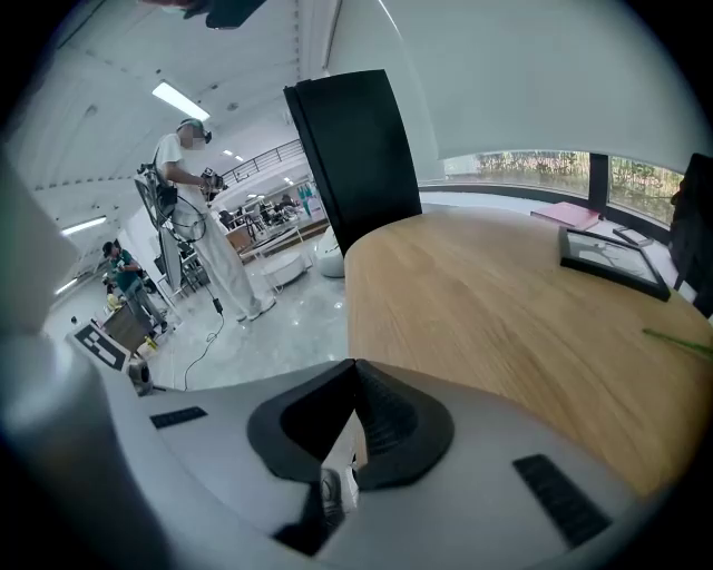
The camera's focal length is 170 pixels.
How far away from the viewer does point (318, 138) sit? about 47.7cm
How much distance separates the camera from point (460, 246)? about 28.6cm
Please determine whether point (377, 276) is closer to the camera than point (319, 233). yep
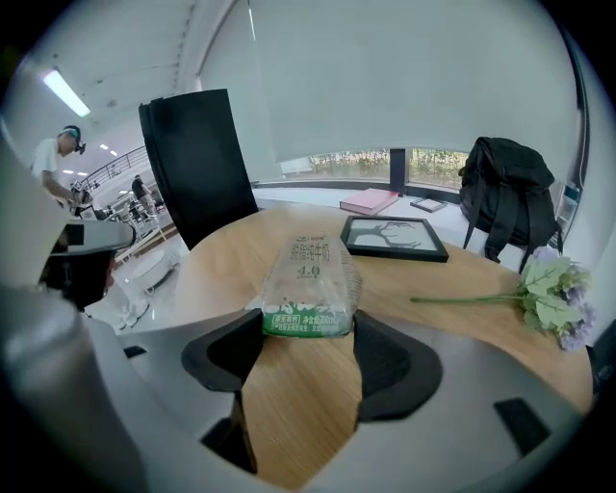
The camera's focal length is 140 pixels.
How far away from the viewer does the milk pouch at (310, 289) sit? about 8.3cm
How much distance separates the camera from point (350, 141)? about 62.7cm
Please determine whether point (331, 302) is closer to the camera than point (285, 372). yep
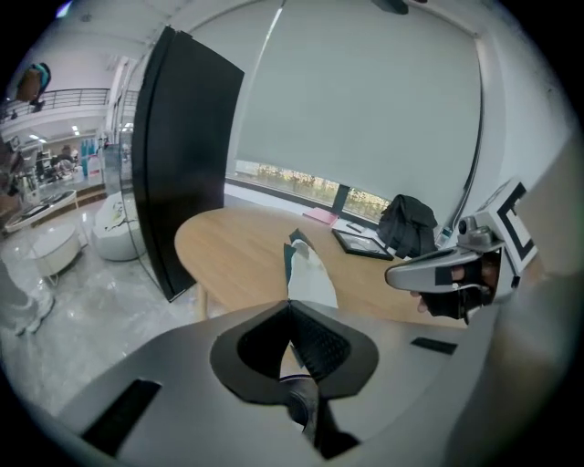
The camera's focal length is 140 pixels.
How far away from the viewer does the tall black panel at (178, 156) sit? about 34.7cm
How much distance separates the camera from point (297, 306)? about 9.6cm
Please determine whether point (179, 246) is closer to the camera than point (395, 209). yep
